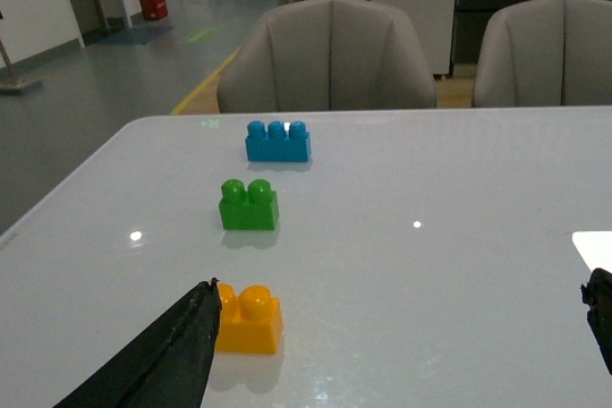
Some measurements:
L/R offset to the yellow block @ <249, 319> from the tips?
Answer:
left: 3.6 inches
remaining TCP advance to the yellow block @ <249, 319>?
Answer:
7.4 inches
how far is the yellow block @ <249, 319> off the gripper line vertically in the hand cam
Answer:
down: 8.6 inches
